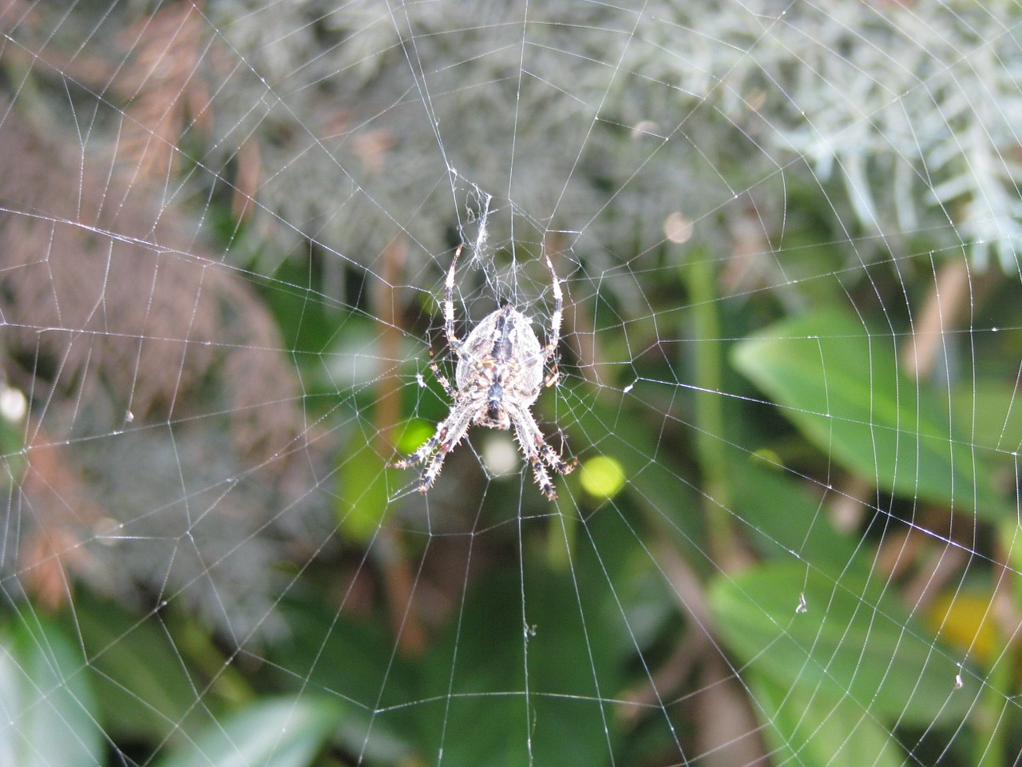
Q1. Judging by the image, how wide do you think the plant stem @ column 709, row 405 is?
A1. 0.8 centimetres

Q2. Roughly how long would you say the green leaf @ column 868, row 409 is?
[1] 8.8 centimetres
[2] 6.2 centimetres
[3] 3.1 centimetres
[4] 4.4 centimetres
A2. [1]

Q3. Is the breadth of the green leaf @ column 868, row 409 smaller than 5.8 centimetres?
[1] No
[2] Yes
A3. [2]

Q4. How far does the plant stem @ column 709, row 405 sit from the green leaf @ column 868, row 409?
[1] 5.0 centimetres
[2] 2.4 centimetres
A4. [1]

